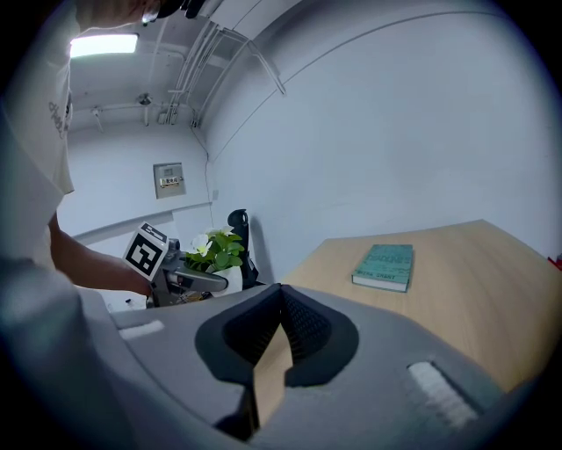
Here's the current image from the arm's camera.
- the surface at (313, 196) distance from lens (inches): 37.5
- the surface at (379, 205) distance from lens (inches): 26.5
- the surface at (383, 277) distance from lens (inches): 11.9
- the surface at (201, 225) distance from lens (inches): 74.3
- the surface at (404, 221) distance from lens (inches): 23.4
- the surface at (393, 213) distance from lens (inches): 24.7
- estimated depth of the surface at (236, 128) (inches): 52.2
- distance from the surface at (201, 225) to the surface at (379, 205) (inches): 86.7
